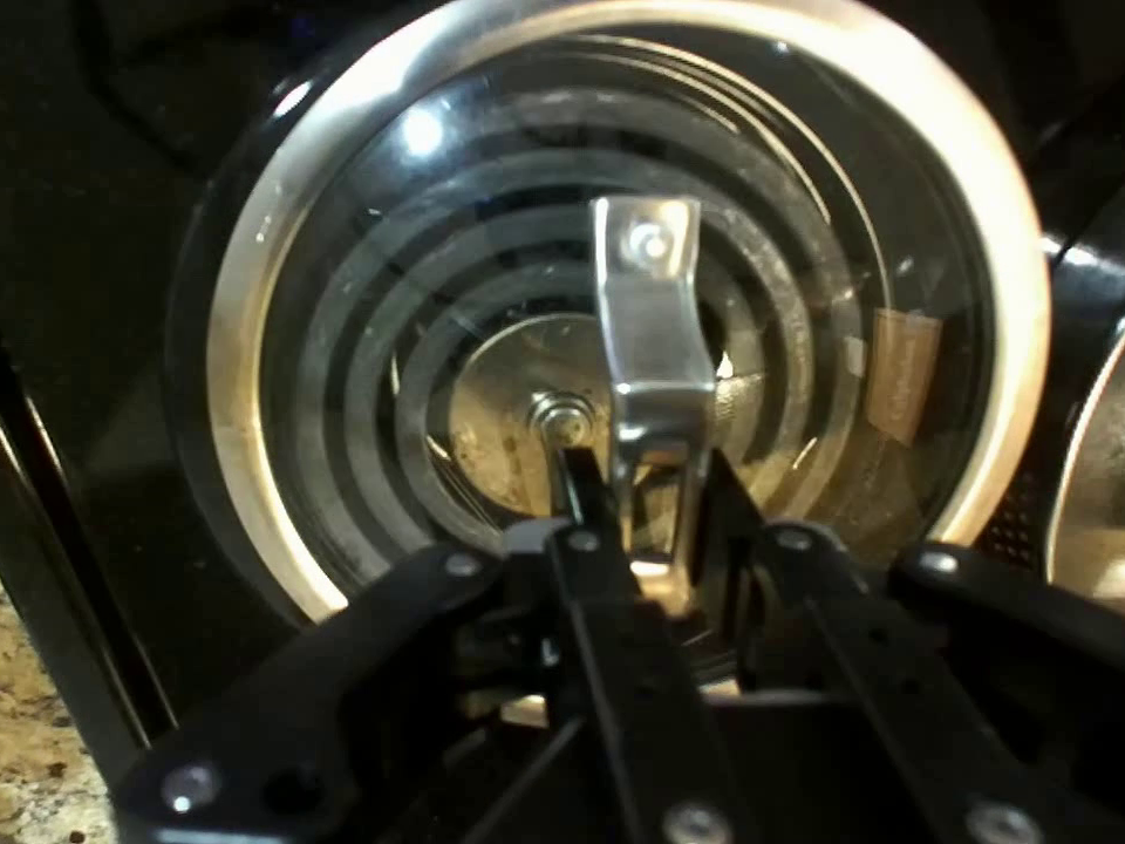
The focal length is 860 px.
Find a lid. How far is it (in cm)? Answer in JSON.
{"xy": [408, 347], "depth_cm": 19.4}
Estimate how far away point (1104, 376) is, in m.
0.183
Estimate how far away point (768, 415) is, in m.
0.201
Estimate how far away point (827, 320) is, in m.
0.191
